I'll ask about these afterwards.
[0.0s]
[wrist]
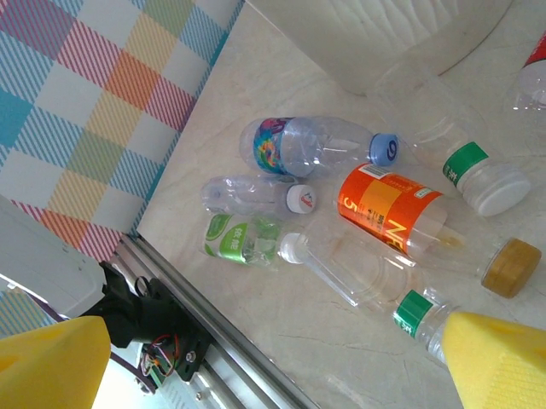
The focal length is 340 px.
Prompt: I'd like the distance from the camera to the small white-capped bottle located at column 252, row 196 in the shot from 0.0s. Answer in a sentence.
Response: It's about 415 millimetres away.

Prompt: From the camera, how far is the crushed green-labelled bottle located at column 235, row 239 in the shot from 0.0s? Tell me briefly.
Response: About 392 millimetres from the camera.

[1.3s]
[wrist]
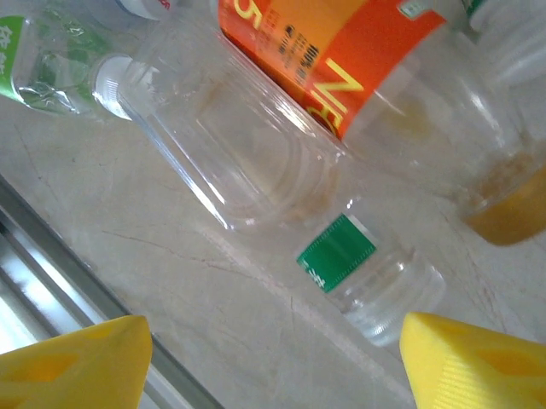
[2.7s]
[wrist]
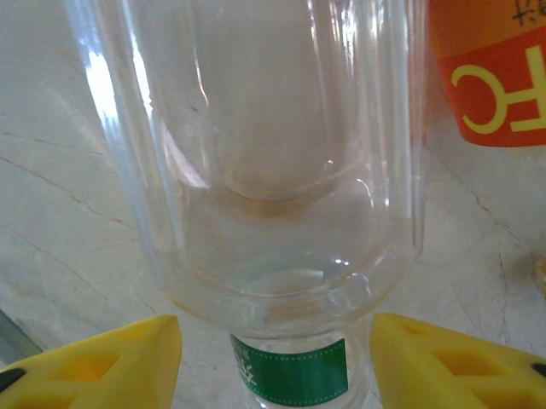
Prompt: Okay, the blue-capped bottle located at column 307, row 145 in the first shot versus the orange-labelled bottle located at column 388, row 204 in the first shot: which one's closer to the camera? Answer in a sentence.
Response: The orange-labelled bottle is in front.

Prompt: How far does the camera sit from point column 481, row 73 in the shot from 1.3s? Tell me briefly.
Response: Somewhere near 124 millimetres.

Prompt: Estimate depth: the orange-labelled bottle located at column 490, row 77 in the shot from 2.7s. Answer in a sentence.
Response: I'd estimate 72 millimetres.

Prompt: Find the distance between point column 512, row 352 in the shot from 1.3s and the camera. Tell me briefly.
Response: 69 millimetres.

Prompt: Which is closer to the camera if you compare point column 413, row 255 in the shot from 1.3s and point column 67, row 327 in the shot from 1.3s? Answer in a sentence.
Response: Point column 413, row 255 in the shot from 1.3s is in front.

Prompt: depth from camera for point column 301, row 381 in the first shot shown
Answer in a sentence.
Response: The depth is 336 millimetres.

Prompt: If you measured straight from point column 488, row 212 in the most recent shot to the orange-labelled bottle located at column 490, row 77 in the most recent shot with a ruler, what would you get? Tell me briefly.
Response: Straight line: 63 millimetres.

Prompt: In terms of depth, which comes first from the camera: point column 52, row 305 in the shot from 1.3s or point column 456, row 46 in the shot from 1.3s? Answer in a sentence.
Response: That's point column 456, row 46 in the shot from 1.3s.

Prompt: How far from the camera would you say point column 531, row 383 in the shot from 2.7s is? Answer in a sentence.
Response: I'd estimate 57 millimetres.

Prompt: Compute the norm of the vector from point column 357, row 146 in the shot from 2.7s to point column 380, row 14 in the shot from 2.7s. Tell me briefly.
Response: Just about 41 millimetres.

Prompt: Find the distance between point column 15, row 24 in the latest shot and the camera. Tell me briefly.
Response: Close to 104 millimetres.

